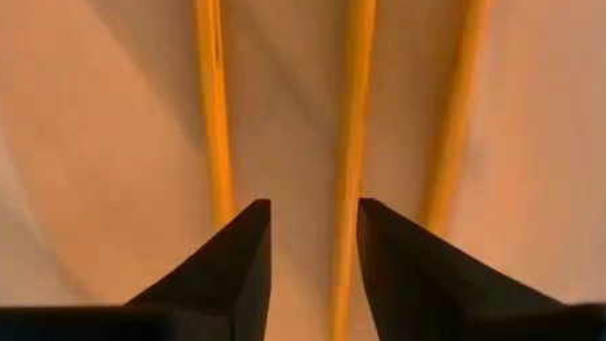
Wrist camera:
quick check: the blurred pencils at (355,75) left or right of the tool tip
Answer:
right
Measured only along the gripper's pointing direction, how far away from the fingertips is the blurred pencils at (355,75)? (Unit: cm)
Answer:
3.3 cm
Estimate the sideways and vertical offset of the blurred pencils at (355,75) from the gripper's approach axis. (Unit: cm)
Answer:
right 1.4 cm and up 2.9 cm
